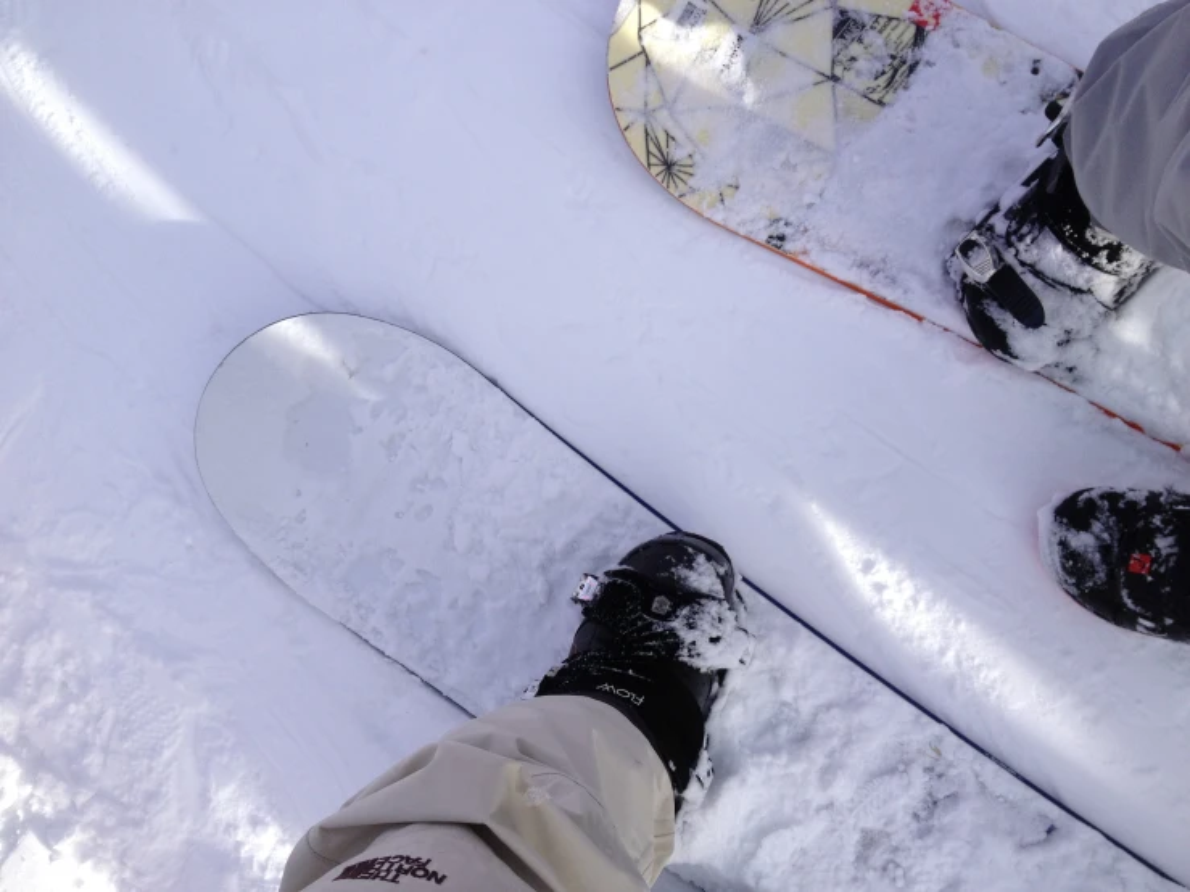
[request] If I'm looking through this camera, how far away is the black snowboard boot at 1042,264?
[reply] 86.1 centimetres
